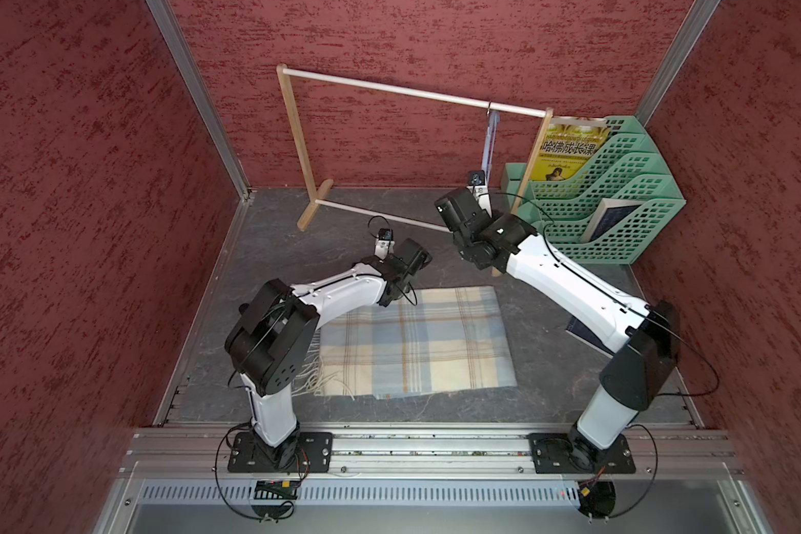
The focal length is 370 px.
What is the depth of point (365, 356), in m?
0.86
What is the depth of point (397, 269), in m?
0.73
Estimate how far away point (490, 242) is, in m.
0.56
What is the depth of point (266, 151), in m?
1.16
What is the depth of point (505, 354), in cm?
87.5
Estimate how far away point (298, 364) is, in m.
0.50
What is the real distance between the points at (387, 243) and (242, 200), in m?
0.68
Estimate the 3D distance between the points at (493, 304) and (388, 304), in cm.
34.4
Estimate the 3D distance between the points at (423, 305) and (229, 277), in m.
0.54
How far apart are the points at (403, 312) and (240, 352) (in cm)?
49.8
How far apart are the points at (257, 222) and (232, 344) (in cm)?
71.6
